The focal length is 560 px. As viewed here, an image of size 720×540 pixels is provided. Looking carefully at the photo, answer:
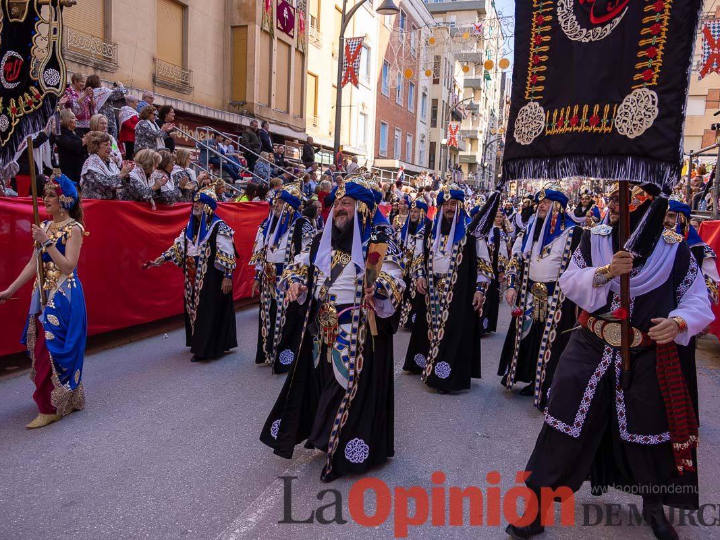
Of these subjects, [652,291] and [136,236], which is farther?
[136,236]

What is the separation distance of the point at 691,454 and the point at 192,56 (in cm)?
1658

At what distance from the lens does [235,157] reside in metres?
14.7

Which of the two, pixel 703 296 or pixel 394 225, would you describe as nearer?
pixel 703 296

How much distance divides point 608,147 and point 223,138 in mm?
13545

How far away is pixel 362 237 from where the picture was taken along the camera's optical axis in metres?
4.10

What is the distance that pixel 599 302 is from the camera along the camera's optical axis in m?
3.15

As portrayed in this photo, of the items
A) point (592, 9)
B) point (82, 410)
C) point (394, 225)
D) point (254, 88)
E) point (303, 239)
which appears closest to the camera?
point (592, 9)

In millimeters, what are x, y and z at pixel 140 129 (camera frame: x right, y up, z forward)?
(-3869, 2473, 9846)

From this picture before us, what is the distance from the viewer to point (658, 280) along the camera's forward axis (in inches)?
123

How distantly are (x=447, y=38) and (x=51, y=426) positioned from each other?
28.0 meters

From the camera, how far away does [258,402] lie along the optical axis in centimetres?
541

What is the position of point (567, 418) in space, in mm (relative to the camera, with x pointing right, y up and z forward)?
(1176, -843, 3221)

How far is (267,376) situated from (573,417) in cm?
383

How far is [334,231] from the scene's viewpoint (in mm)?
4196

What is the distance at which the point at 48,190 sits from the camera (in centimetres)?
459

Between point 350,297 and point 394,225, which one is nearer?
point 350,297

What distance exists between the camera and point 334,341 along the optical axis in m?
4.00

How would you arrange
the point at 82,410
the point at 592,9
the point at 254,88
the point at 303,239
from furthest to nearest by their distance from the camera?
the point at 254,88 > the point at 303,239 > the point at 82,410 > the point at 592,9

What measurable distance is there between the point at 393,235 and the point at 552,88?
1.77 metres

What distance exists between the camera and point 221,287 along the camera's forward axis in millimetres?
6858

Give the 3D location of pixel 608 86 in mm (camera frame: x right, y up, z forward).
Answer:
(1267, 937, 2901)

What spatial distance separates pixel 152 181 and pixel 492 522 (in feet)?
21.9
